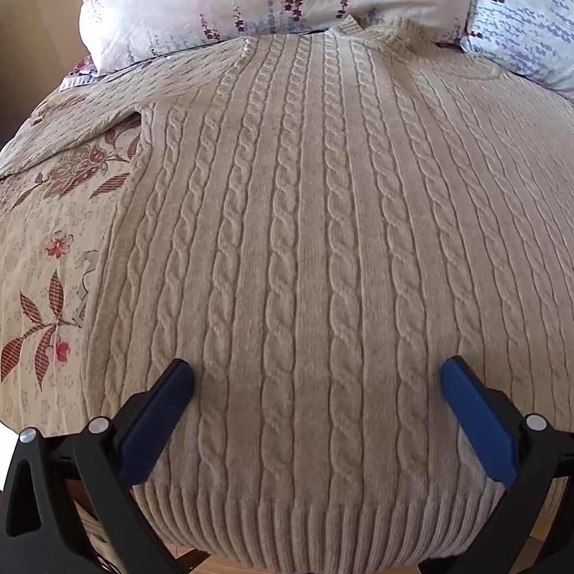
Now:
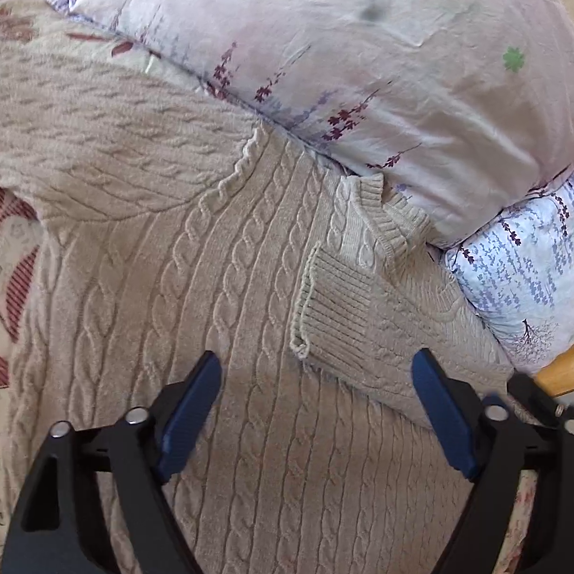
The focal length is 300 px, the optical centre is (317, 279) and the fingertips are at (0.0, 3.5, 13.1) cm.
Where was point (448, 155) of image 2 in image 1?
out of view
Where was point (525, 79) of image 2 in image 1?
out of view
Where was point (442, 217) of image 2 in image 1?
[418, 14]
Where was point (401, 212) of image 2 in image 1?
[381, 25]
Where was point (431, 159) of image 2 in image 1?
out of view
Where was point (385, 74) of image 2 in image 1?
out of view
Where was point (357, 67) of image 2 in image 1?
out of view
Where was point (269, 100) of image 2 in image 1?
[247, 25]
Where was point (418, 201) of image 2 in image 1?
[391, 15]
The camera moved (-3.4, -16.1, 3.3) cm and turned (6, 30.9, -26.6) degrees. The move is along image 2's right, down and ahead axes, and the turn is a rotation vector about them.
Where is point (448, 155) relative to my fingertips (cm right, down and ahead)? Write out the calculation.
In image 1: out of view, so can't triangulate
Estimated depth: about 22.1 cm
Right of the camera: about 11.1 cm
Down from the camera: about -10.5 cm
Offset = (right, down, depth) - fingertips = (11.1, -10.5, 22.1) - (0.0, 3.5, 13.1) = (11.1, -14.0, 9.0) cm
Between the fingers? no
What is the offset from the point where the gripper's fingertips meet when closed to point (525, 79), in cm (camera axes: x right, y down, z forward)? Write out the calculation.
In image 1: out of view, so can't triangulate
Estimated depth: about 15.7 cm
Right of the camera: about 16.8 cm
Down from the camera: about -16.2 cm
Offset = (right, down, depth) - fingertips = (16.8, -16.2, 15.7) - (0.0, 3.5, 13.1) = (16.8, -19.7, 2.6) cm
Between the fingers? no
